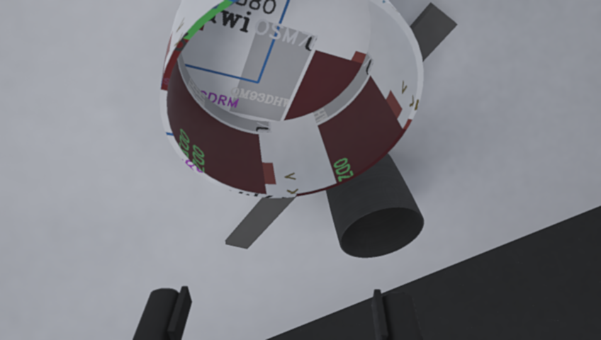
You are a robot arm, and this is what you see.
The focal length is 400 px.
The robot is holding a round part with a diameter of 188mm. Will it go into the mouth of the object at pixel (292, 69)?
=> no
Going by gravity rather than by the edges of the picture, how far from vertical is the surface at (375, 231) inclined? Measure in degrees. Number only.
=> 1
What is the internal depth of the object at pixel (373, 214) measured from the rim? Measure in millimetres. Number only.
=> 59
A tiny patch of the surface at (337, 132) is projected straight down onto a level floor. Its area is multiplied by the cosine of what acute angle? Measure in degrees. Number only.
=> 86
